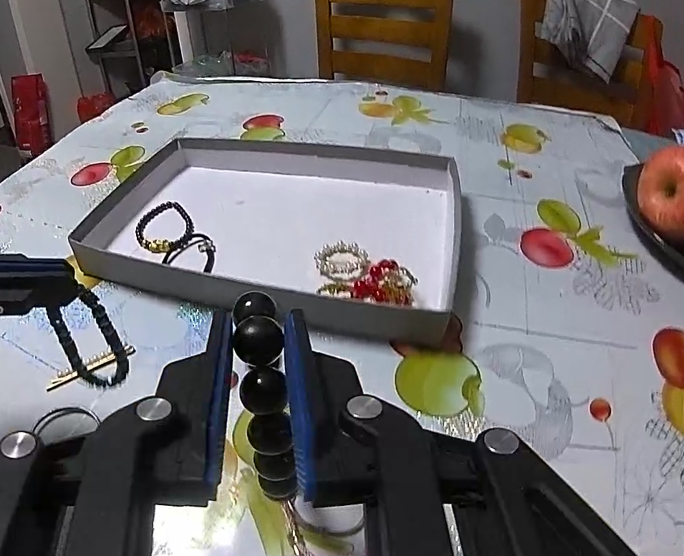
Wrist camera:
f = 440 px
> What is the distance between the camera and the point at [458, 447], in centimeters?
~8 centimeters.
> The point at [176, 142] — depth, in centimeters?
~43 centimeters.
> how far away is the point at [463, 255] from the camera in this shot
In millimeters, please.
~351 millimeters.
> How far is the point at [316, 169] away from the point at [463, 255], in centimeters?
~17 centimeters.
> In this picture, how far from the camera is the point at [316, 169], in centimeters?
~43 centimeters.
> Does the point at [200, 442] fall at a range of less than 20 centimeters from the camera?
Yes.
